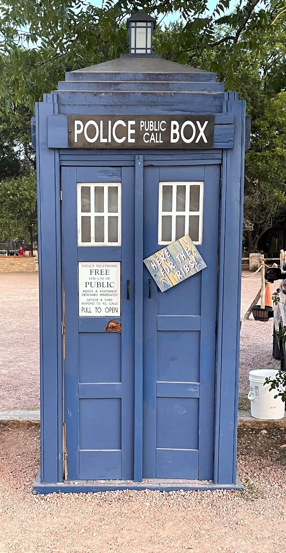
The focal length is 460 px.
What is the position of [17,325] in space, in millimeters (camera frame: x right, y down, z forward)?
(-2961, 1156, 10883)

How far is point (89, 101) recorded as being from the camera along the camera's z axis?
3.13 meters

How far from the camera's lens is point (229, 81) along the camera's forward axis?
5871 millimetres

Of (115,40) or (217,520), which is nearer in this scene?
(217,520)

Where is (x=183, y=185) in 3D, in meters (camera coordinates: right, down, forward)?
(0.28, -0.63, 3.21)

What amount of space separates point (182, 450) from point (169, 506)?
0.39 meters

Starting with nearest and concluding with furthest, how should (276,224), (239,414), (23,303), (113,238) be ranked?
(113,238) → (239,414) → (23,303) → (276,224)

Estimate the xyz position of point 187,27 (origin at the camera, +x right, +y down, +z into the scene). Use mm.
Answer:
(526, -2960, 5492)

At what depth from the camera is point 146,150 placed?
125 inches

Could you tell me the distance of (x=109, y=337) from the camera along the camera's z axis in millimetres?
3301

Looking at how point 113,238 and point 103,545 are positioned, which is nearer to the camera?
point 103,545

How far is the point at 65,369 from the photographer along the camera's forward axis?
3289mm

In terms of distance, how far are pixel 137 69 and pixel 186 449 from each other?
9.01 feet

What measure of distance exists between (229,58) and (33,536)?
560 centimetres

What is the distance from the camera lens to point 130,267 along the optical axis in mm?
3250

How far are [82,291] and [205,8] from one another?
413cm

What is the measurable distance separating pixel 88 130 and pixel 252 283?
17816 mm

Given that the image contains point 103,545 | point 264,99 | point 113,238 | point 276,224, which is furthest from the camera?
point 276,224

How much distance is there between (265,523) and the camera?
298cm

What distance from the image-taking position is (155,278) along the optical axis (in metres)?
3.24

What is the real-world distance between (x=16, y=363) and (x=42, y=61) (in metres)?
4.58

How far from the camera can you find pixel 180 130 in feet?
10.2
